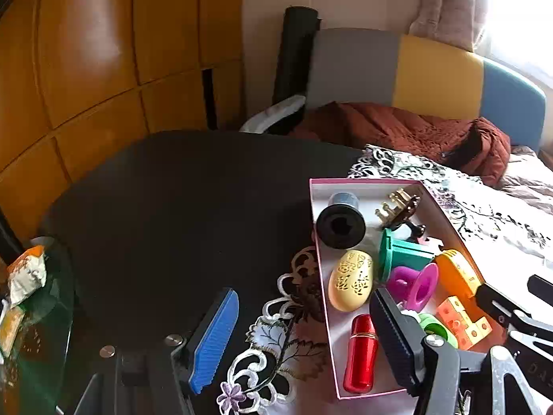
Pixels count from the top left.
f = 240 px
(1) Tell me how wide the yellow egg at <351, 277> is.
a: 9 centimeters
b: 1 centimeter
c: 2 centimeters
d: 4 centimeters
Solution: d
(2) Figure out whether the yellow egg at <351, 277> or the red cylinder at <362, 343> is nearer the camera.
a: the red cylinder
b: the yellow egg
Solution: a
